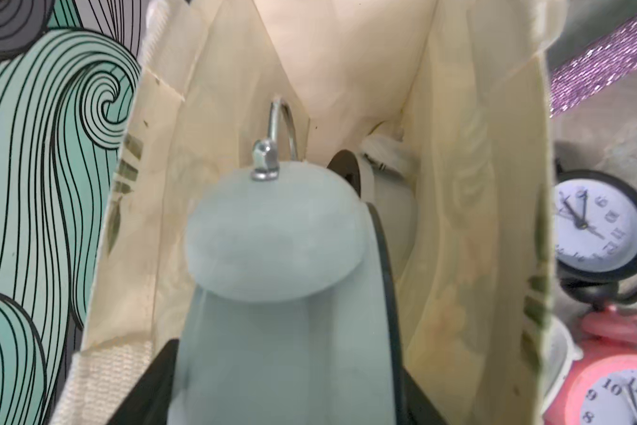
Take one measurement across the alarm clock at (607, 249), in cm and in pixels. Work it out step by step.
True size ≈ 10.3 cm
Edge pixels: (605, 174), (610, 302)
Size in the image = √((610 - 605)² + (302 - 174)²) = 128 px
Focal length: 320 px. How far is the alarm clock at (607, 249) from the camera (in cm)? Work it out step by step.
Depth = focal length × true size / size in the image = 320 × 10.3 / 128 = 25.8 cm
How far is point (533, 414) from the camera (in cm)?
8.9
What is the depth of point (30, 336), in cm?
32.8
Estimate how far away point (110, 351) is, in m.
0.132
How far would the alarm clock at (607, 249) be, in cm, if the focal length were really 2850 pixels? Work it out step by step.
Depth = focal length × true size / size in the image = 2850 × 10.3 / 128 = 229.3 cm
